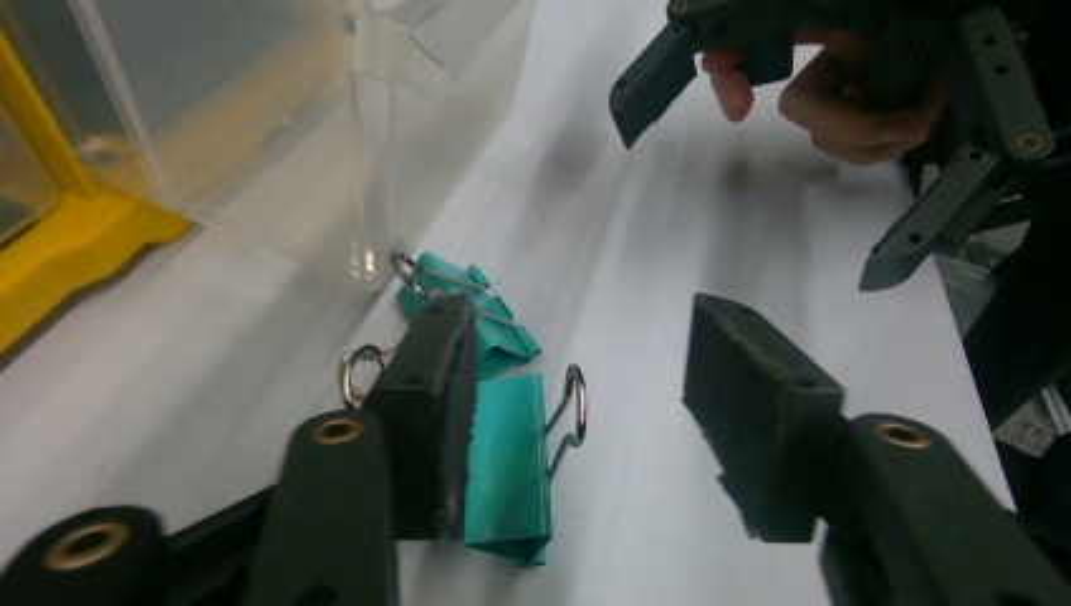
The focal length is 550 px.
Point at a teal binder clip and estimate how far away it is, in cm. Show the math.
Position in the image: (511, 475)
Endpoints: (512, 558), (536, 375)
Span in the image = √((536 − 512)² + (558 − 375)²) = 185 px
Actual span ≈ 4.5 cm
Depth = focal length × actual span / span in the image = 550 × 4.5 / 185 = 13.4 cm
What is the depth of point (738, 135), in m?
0.286
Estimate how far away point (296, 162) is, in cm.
12.9
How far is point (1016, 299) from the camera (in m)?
0.352
